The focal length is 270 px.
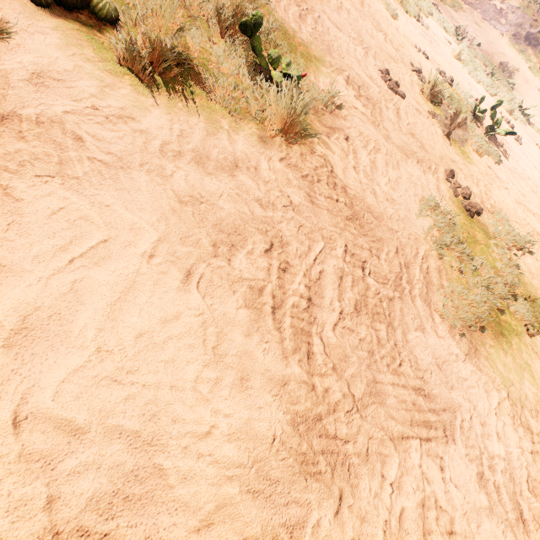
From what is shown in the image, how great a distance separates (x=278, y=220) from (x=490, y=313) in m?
2.63

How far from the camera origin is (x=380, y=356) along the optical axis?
1.87m

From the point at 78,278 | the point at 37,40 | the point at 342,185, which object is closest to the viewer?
the point at 78,278

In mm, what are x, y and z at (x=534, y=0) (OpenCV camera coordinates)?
(20803, -21201, 21234)

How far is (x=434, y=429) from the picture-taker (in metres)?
1.81

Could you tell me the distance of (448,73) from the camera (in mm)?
7969

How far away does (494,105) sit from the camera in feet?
21.0

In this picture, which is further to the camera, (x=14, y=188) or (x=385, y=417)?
(x=385, y=417)

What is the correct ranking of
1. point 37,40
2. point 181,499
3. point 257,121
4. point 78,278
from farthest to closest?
point 257,121 > point 37,40 > point 78,278 > point 181,499

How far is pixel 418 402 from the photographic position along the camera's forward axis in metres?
1.84

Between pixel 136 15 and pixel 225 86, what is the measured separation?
73 centimetres

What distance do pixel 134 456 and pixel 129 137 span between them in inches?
64.2

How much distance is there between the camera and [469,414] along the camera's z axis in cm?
203

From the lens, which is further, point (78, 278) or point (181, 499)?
point (78, 278)

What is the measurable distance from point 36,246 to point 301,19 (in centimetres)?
471

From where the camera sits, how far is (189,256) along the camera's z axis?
4.82ft

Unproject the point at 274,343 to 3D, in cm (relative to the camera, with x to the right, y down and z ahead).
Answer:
(3, 41, 150)

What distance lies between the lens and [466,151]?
17.2 ft

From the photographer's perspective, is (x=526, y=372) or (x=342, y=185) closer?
(x=342, y=185)

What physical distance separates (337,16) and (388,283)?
210 inches

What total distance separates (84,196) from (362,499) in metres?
2.08

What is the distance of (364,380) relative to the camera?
1.70 meters

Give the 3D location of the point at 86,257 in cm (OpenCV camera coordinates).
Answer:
(-83, -6, 122)
